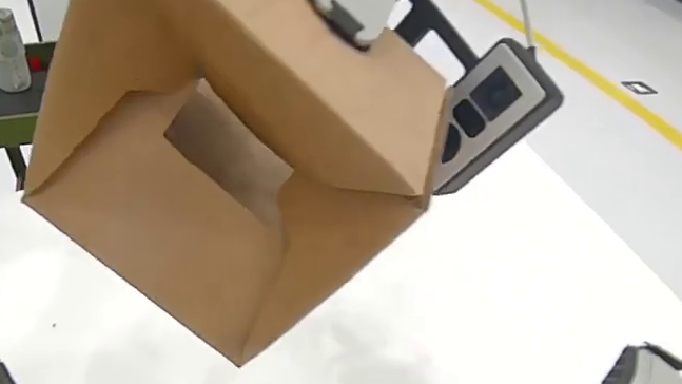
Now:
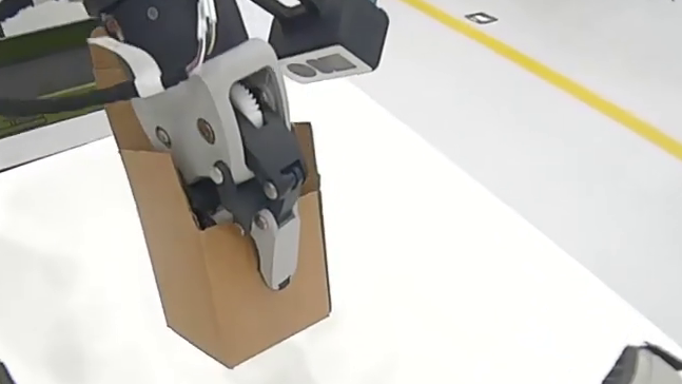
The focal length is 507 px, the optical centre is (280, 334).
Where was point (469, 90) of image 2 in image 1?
[612, 161]
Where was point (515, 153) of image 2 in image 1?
[654, 239]
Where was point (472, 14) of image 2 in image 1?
[630, 82]
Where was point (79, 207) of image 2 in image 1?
hidden
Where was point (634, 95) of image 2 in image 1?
out of view
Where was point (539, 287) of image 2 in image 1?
out of view
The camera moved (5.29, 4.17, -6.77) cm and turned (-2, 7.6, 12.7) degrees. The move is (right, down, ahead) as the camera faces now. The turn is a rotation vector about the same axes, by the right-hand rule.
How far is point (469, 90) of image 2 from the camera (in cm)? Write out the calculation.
Same point in image 1: (612, 161)
Lens distortion: too large to triangulate
Estimated depth ≈ 188.5 cm
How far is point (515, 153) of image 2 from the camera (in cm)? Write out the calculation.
Same point in image 1: (654, 239)
Lens distortion: too large to triangulate
Estimated depth ≈ 163.2 cm
